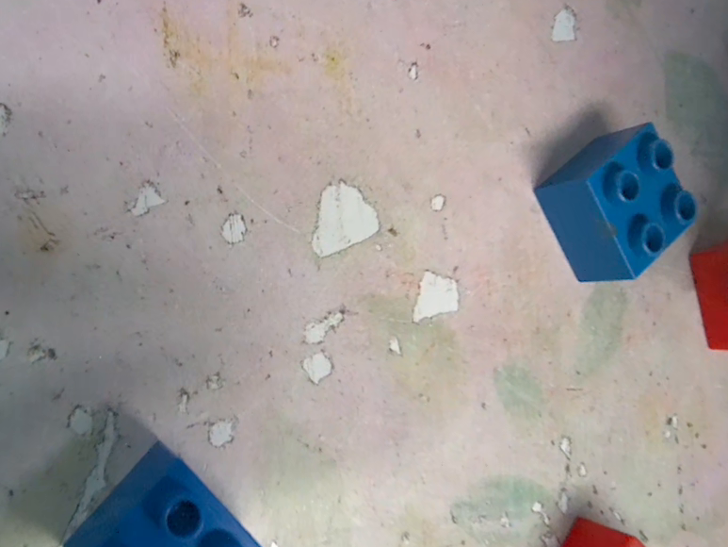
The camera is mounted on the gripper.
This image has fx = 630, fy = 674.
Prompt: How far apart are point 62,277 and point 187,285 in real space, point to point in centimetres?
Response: 3.0 cm

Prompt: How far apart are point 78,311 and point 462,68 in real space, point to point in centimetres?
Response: 12.6 cm

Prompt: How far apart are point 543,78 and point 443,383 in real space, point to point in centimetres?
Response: 9.3 cm

